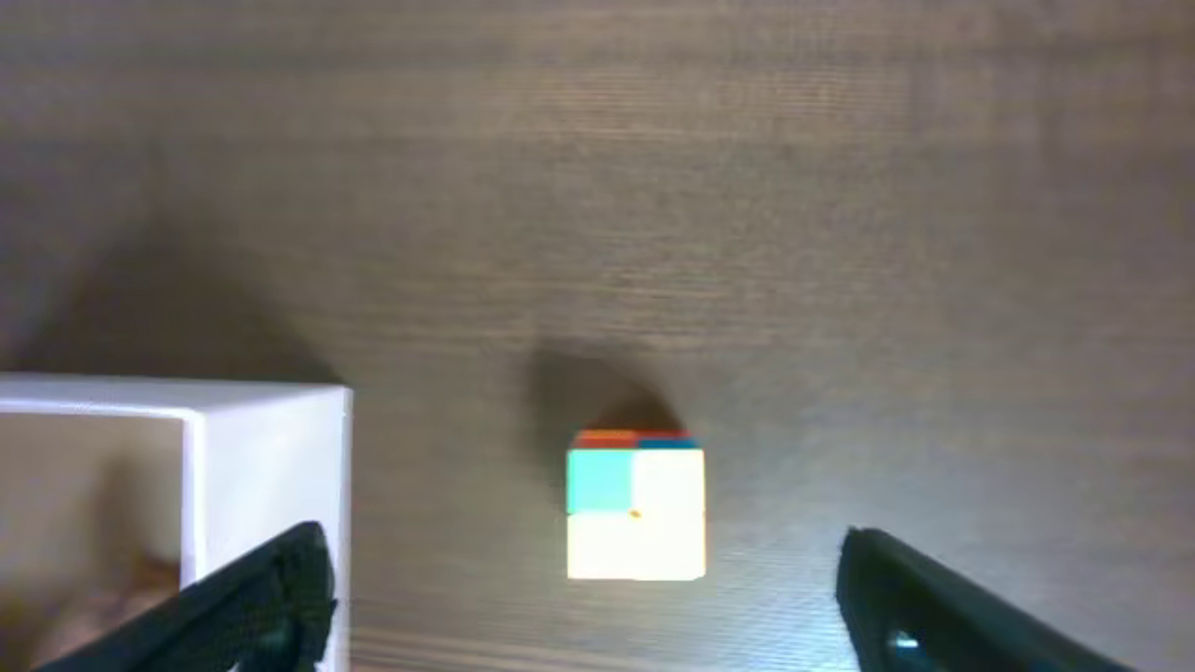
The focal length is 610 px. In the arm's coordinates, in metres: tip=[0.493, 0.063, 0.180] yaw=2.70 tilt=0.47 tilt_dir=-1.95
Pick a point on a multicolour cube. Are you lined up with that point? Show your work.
Multicolour cube: at (637, 469)
Where the gripper would land: (607, 429)
Gap right in the picture ~ 0.012 m
Gap up in the picture ~ -0.012 m
Picture right, in the arm's axes = (cos(yaw), sin(yaw)) = (cos(2.70), sin(2.70)) = (-0.904, 0.427)
Picture up, in the arm's axes = (-sin(yaw), cos(yaw)) = (-0.427, -0.904)
Move = gap right * picture right + gap up * picture up = 0.012 * (-0.904, 0.427) + (-0.012) * (-0.427, -0.904) = (-0.006, 0.016) m
New position = tip + move = (0.493, 0.063) + (-0.006, 0.016) = (0.487, 0.079) m
Distance to move = sqrt((-0.006)**2 + 0.016**2) = 0.017 m
Lined up (within 0.02 m)? 0.017 < 0.02, so yes
